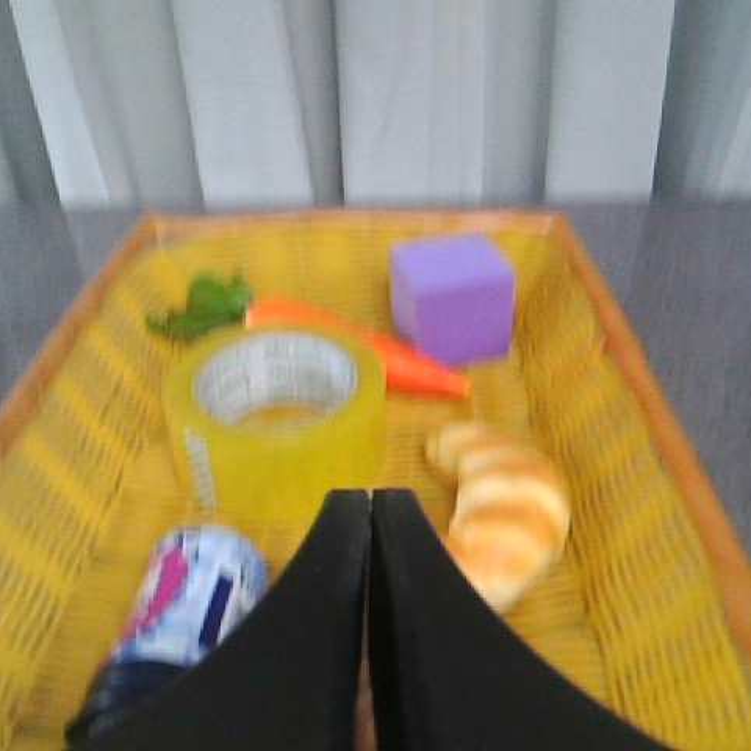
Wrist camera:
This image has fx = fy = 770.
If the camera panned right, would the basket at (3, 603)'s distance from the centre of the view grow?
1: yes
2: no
1
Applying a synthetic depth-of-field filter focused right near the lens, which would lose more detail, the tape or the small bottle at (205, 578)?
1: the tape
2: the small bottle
1
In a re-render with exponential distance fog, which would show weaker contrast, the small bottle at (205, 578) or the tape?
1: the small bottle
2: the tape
2
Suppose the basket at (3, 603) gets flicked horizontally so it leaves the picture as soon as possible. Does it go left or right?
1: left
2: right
1
